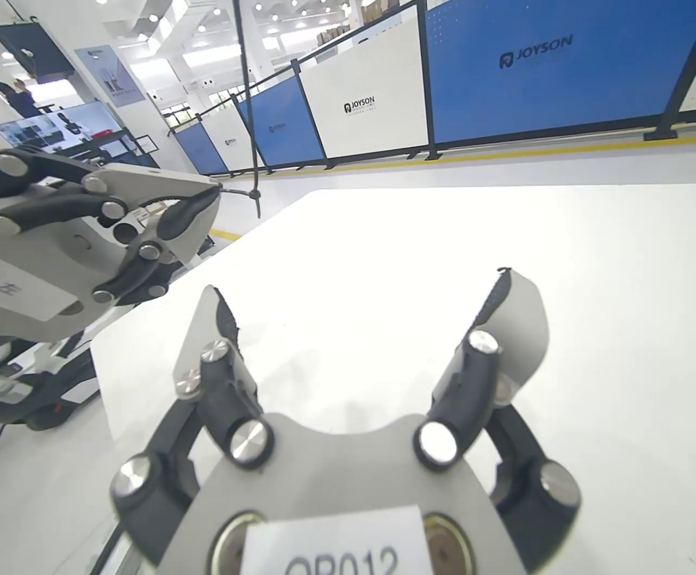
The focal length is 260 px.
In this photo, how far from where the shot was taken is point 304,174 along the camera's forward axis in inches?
120.81

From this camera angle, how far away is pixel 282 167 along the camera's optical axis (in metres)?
3.598

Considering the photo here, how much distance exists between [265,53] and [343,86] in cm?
380.8

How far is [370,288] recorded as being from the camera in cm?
32.2

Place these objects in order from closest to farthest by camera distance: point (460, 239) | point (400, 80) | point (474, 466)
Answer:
point (474, 466) → point (460, 239) → point (400, 80)

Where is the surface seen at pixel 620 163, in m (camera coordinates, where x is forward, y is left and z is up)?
(1.328, -1.447, 0.596)

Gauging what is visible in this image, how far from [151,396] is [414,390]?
0.985 feet

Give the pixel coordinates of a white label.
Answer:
[338,537]

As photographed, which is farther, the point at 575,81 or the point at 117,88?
the point at 117,88

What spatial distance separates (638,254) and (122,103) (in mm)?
6128

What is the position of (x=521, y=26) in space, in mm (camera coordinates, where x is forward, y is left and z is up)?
(1508, -1038, 1524)

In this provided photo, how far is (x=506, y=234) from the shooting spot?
1.053ft

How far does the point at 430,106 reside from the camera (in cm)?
207.9

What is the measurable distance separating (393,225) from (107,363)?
1.590 feet

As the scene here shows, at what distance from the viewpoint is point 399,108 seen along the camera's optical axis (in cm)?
221.9

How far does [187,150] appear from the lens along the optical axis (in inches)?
181.73

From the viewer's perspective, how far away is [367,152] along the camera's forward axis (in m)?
2.695

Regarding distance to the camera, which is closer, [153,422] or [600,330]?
[600,330]
